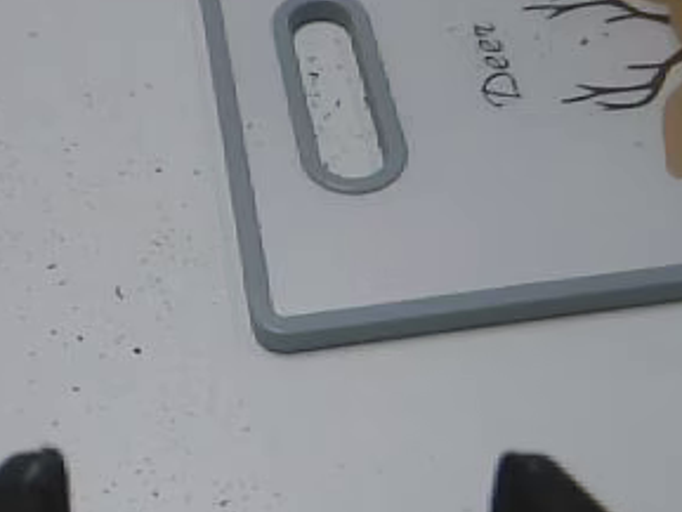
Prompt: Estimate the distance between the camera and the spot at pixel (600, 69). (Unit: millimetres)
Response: around 449 millimeters

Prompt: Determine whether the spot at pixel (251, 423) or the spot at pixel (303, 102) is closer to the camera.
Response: the spot at pixel (251, 423)

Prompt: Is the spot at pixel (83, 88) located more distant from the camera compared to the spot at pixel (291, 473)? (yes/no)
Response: yes

